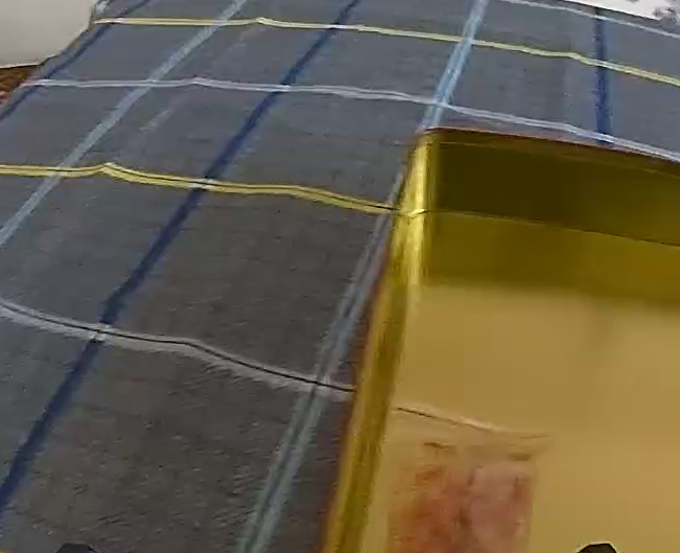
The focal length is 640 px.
The point at (497,150) sits 27.7cm from the camera.
The direct distance between the point at (241,515) and the point at (368,247) works out to 14.0cm.
The depth of the point at (429,351) is 25.5cm.
Along the camera's viewing axis, the point at (368,247) is 29.9cm out.
The depth at the point at (500,65) is 43.2cm.
The estimated depth of the point at (479,47) from the camera is 45.3cm.
Checking the point at (402,47) against the point at (241,515), the farther from the camera turns out to be the point at (402,47).
